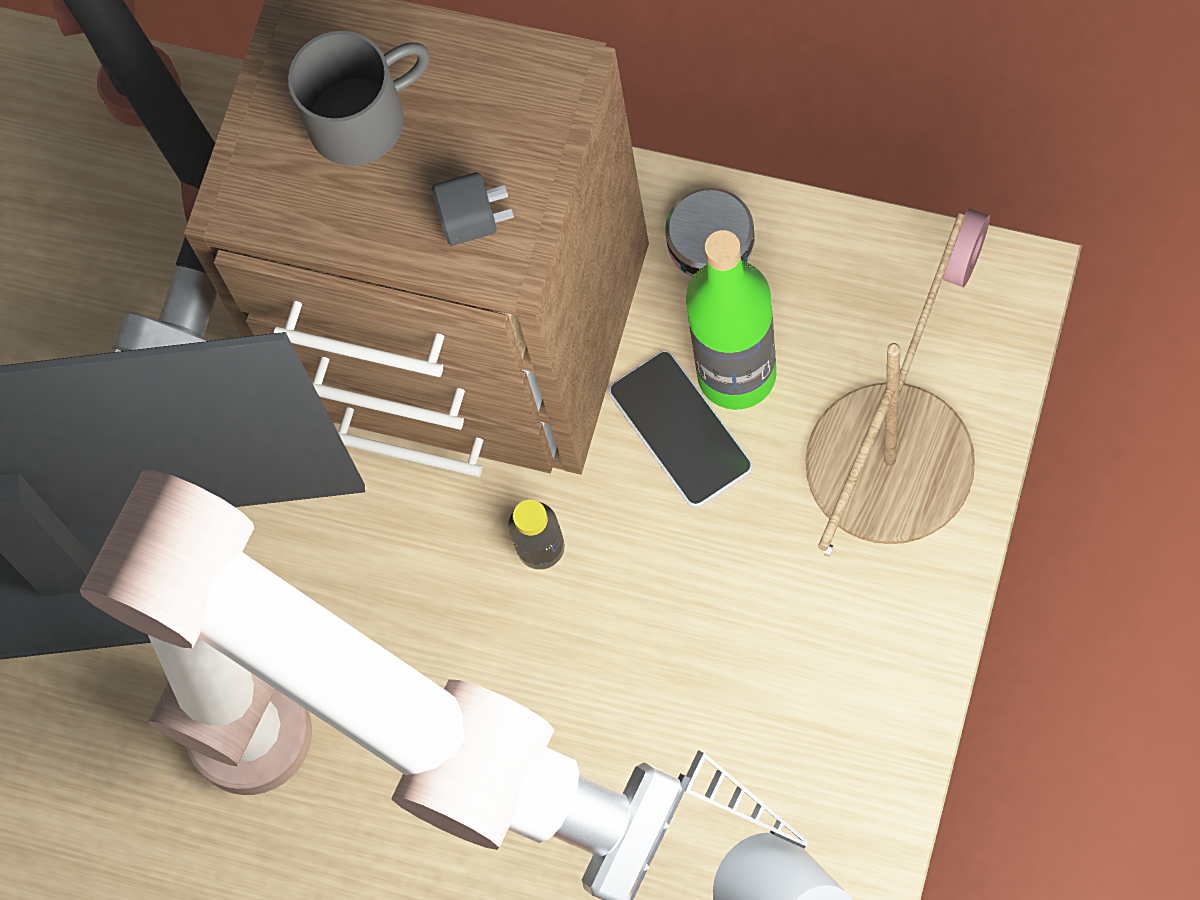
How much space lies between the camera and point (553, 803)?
6.617ft

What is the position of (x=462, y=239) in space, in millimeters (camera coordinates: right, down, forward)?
(-112, -171, 2273)

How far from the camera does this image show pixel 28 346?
8.978ft

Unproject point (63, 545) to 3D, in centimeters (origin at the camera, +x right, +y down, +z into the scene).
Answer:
(-48.3, 8.6, 251.5)

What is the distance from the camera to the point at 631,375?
8.736 feet

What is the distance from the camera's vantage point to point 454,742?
1987 mm

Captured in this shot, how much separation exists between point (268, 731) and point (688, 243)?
613 mm

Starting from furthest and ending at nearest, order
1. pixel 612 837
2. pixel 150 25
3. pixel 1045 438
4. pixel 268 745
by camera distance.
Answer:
pixel 150 25 → pixel 1045 438 → pixel 268 745 → pixel 612 837

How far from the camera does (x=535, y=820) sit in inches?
79.47

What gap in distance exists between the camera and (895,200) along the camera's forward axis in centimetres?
360.9

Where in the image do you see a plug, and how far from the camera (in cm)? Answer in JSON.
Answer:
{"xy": [468, 208], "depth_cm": 225.0}

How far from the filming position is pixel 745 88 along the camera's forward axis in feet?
12.077

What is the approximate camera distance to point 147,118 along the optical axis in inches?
100.76

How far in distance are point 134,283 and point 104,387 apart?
21.11 inches

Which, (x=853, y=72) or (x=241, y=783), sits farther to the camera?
(x=853, y=72)

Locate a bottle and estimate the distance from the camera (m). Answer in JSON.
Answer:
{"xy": [731, 326], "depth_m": 2.466}

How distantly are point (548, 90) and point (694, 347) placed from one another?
33.7 centimetres

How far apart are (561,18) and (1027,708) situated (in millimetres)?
1116

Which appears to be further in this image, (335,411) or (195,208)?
(335,411)
